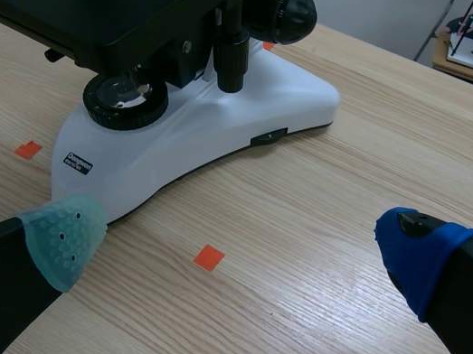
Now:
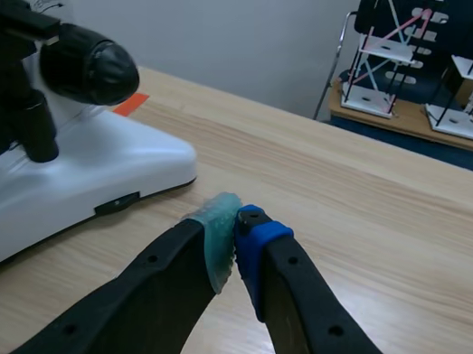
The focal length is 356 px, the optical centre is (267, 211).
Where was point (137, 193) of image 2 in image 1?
[286, 129]
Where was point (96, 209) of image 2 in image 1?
[252, 140]
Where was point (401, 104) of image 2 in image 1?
out of view
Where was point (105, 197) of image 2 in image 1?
[260, 129]
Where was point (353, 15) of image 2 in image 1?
out of view
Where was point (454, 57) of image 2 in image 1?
out of view
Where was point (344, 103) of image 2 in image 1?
[450, 56]
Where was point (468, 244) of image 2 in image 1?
out of view
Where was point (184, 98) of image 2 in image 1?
[314, 41]
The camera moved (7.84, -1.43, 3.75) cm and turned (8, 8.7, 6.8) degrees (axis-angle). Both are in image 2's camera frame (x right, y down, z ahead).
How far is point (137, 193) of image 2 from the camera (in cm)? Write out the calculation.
Match in image 1: (286, 129)
Lens distortion: small
Without the rotation = (286, 129) rotated by (-8, -8.7, -6.8) degrees = (225, 181)
Parallax in x = 225 − 137 = 88 px
Pixels from centre = 225 − 267 = -42 px
Depth = (focal length × move right − pixels from centre × move ahead) / parallax = (356 × 7.84 − (-42) × 3.75) / 88 = (2791.04 − (-157.5)) / 88 = 2948.54 / 88 = 33.5 cm
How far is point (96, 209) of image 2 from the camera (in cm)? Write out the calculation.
Match in image 1: (252, 140)
Lens distortion: small
Without the rotation = (252, 140) rotated by (-8, -8.7, -6.8) degrees = (192, 195)
Parallax in x = 192 − 96 = 96 px
Pixels from centre = 192 − 267 = -75 px
Depth = (focal length × move right − pixels from centre × move ahead) / parallax = (356 × 7.84 − (-75) × 3.75) / 96 = (2791.04 − (-281.25)) / 96 = 3072.29 / 96 = 32.0 cm
